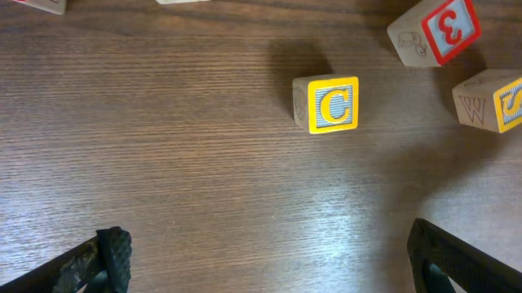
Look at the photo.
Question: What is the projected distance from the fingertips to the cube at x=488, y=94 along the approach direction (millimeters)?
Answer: 93 mm

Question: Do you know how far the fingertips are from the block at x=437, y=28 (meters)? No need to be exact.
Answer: 0.15 m

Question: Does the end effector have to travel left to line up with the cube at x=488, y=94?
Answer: no

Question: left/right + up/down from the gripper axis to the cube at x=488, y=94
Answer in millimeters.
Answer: 144 mm right, then 29 mm up

